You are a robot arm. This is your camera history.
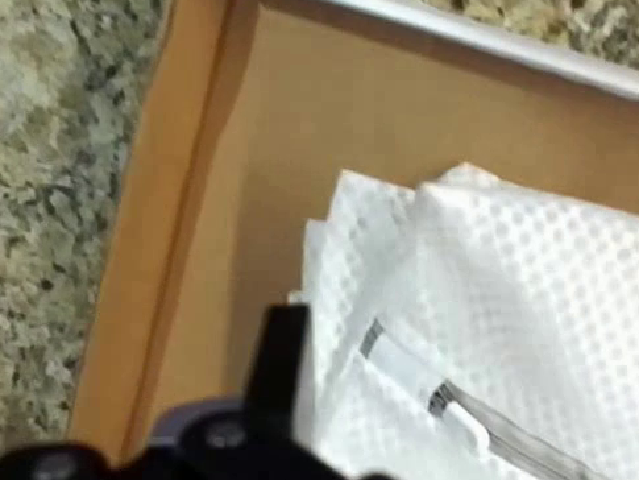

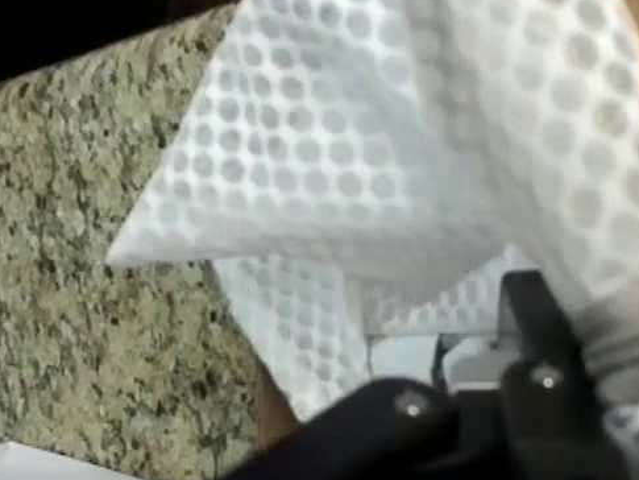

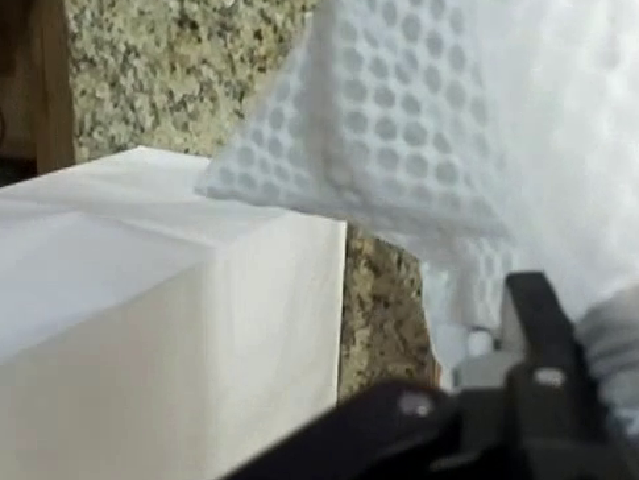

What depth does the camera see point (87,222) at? 0.458 m
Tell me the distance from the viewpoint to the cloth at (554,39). 0.140 m
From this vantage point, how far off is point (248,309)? 0.470 m
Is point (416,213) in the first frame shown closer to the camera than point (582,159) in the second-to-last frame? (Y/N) N
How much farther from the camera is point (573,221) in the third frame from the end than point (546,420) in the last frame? 0.188 m
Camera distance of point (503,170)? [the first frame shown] 0.359 m
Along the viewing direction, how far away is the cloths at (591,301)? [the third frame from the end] 0.302 m
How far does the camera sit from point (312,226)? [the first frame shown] 0.359 m
